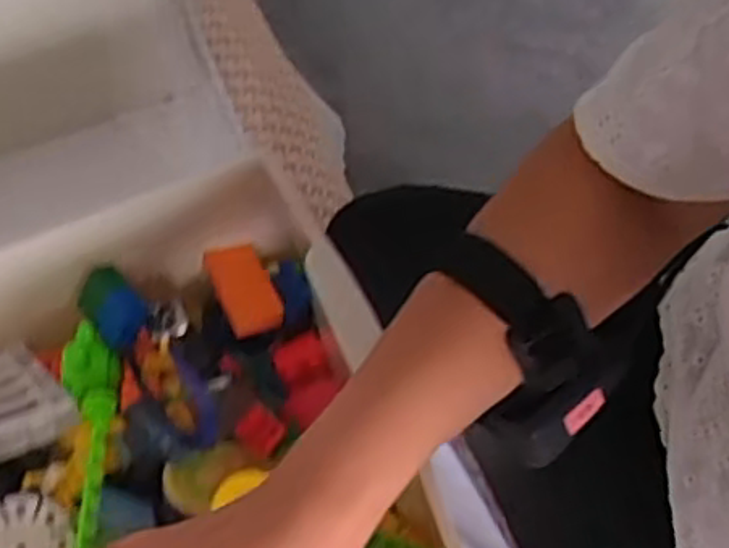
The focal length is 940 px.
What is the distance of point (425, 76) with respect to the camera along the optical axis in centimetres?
137.7

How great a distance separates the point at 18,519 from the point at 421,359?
0.24 meters

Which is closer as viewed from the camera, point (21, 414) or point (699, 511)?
point (699, 511)

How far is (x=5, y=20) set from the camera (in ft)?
2.27

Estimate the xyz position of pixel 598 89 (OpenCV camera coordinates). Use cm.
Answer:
(9.9, -7.8, 39.3)

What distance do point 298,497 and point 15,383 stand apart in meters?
0.26

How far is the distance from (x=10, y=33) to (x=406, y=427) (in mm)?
486

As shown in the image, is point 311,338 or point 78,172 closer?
point 311,338

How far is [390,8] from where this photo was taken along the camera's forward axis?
1.44 metres

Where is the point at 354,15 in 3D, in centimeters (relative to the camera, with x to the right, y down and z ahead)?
(-1.5, -40.1, 146.0)

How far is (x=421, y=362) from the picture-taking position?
0.39 meters

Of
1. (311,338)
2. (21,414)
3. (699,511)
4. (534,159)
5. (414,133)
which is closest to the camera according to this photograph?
(534,159)

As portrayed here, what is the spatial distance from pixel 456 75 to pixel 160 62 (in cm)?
67.8

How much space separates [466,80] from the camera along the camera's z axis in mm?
1372

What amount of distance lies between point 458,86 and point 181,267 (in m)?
0.85

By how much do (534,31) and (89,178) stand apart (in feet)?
2.58

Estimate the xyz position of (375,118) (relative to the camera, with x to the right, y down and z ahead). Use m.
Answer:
(0.016, -0.220, 1.332)

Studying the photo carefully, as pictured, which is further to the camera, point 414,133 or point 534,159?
point 414,133

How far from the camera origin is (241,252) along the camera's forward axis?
0.60 meters

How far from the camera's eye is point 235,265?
0.60 meters

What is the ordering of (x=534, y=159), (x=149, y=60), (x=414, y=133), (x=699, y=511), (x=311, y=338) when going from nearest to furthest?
(x=534, y=159)
(x=699, y=511)
(x=311, y=338)
(x=149, y=60)
(x=414, y=133)

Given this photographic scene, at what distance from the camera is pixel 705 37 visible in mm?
322

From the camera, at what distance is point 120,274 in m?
0.57
